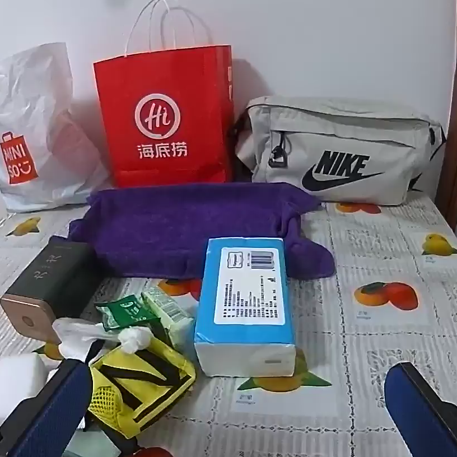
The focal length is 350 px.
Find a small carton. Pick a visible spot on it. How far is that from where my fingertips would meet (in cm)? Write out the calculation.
Where the fingertips would meet: at (242, 358), depth ≈ 12.9 cm
Small carton: at (242, 329), depth ≈ 30.0 cm
Ahead = object depth − fingertip depth = 30.0 − 12.9 = 17.1 cm
Right of the fingertips ≈ 0.2 cm
Down from the fingertips ≈ 2.1 cm
Distance = √(ahead² + right² + down²) = √(17.1² + 0.2² + 2.1²) = 17.2 cm
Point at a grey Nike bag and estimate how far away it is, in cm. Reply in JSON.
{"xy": [342, 149], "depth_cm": 54.4}
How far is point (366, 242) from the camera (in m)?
0.503
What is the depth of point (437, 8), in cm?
47.5
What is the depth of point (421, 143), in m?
0.540
